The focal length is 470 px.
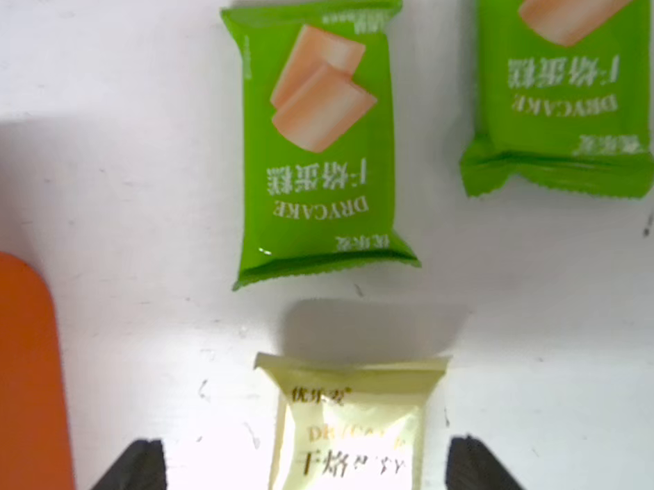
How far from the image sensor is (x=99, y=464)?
0.512 ft

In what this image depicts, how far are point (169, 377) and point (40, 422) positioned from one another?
0.125 ft

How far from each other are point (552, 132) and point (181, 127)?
4.29 inches

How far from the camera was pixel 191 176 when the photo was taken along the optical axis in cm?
14.6

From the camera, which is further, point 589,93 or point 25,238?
point 25,238

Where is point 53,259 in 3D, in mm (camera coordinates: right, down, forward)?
(-90, 4, 150)

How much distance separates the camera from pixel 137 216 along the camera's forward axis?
0.148 meters

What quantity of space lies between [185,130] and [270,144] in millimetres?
33

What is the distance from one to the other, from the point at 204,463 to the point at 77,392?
0.047m

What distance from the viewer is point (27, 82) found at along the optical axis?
0.473 feet

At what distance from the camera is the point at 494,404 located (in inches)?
5.84

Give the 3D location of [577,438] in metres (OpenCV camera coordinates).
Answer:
(0.073, 0.052, 0.148)

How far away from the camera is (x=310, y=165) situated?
5.13 inches

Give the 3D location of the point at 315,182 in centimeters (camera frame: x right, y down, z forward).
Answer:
(-0.3, -1.7, 13.1)

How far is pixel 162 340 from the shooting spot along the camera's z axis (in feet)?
0.497

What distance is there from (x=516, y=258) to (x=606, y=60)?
0.056 meters

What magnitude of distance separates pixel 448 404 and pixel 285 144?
0.088 meters

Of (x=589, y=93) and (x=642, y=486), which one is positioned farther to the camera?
(x=642, y=486)

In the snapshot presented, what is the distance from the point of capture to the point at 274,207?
0.434ft

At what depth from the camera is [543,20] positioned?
126mm
